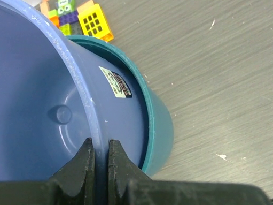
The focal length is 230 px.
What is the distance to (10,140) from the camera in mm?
248

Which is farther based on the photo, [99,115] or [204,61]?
[204,61]

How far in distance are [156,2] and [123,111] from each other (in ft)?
1.585

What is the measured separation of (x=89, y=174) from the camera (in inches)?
3.30

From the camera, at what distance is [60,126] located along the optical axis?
0.929ft

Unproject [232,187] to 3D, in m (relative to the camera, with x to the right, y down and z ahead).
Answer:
(0.014, 0.013, 0.036)

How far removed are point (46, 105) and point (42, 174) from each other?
0.275ft

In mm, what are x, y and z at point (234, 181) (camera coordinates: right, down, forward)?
(191, 157, 478)

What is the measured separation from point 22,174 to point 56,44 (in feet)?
0.636

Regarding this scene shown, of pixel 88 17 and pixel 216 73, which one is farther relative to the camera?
pixel 88 17

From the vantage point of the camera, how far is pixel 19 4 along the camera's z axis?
12.3cm

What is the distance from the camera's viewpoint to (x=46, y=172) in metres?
0.263

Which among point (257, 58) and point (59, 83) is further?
point (257, 58)

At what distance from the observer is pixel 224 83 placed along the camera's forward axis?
52.3 centimetres

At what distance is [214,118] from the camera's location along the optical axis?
0.513 meters

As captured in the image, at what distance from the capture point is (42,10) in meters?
0.679

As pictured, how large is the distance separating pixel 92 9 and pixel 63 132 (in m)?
0.433
